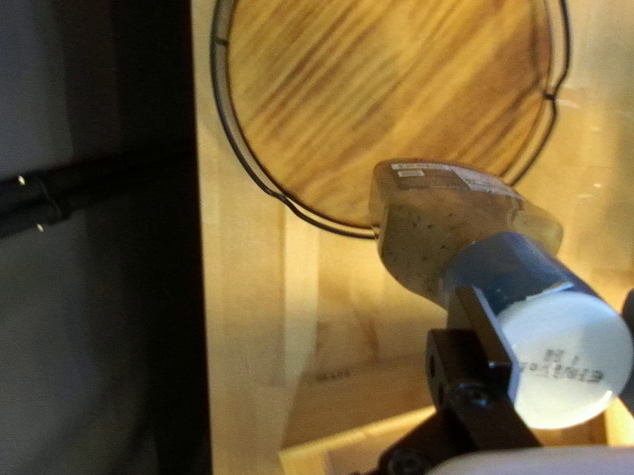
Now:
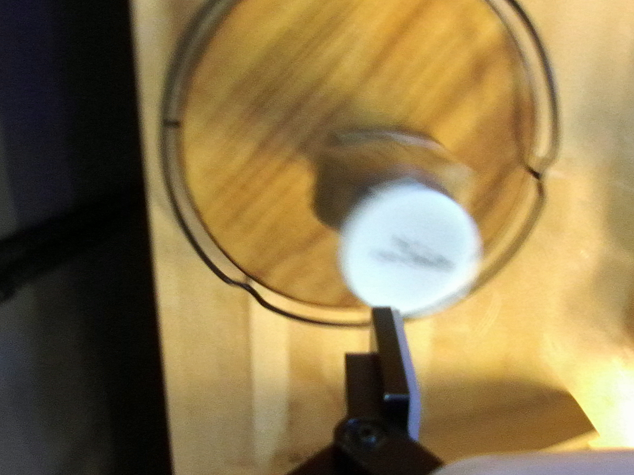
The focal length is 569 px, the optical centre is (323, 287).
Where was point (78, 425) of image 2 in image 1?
[118, 353]
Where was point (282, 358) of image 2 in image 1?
[312, 275]
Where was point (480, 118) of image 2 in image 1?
[500, 45]
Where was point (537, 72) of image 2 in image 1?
[555, 6]
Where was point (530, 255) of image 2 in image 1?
[544, 182]
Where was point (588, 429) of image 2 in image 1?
hidden
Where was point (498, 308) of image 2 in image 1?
hidden
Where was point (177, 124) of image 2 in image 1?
[225, 42]
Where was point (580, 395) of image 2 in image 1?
hidden
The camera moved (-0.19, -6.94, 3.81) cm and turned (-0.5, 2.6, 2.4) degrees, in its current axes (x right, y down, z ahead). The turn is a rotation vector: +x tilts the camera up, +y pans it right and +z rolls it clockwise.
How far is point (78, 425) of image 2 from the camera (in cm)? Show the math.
Match in image 1: (118, 353)
Lens distortion: small
Corrected for the turn = (118, 353) rotated by (0.5, -2.6, -2.4) degrees = (91, 358)
Shift in y = 358 - 425 = -67 px
Pixels from centre = 358 - 287 = 71 px
Depth = (focal length · move down - pixels from centre · move ahead) / shift = (569 · (-6.94) - 71 · 3.81) / (-67) = (-3948.86 - 270.51) / (-67) = -4219.37 / (-67) = 63.0 cm
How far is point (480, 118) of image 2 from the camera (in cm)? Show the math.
Match in image 1: (500, 45)
Lens distortion: small
Corrected for the turn = (500, 45) rotated by (0.5, -2.6, -2.4) degrees = (462, 36)
Shift in y = 36 - 118 = -82 px
Pixels from centre = 36 - 287 = -251 px
Depth = (focal length · move down - pixels from centre · move ahead) / shift = (569 · (-6.94) - (-251) · 3.81) / (-82) = (-3948.86 - (-956.31)) / (-82) = -2992.55 / (-82) = 36.5 cm
